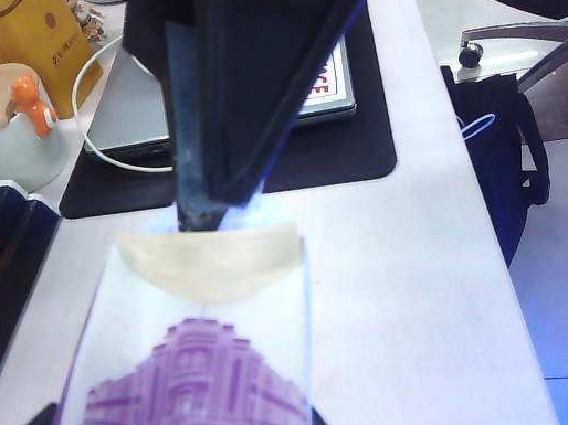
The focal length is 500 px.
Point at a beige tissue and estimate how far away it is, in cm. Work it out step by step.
Location: (209, 263)
Opposite edges: (133, 270), (301, 260)
Size in pixels = sqrt((301 - 133)^2 + (270 - 260)^2) = 168 px
Real size: about 3.9 cm
Distance from the camera = focal length * real size / size in pixels = 500 * 3.9 / 168 = 11.6 cm
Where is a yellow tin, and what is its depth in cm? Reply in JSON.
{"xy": [21, 19], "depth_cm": 44.4}
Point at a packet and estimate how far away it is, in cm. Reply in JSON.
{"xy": [198, 395], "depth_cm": 8.9}
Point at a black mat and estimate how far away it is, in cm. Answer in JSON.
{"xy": [351, 151], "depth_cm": 36.8}
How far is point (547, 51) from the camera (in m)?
1.54
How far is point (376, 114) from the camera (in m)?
0.39
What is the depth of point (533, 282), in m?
1.08
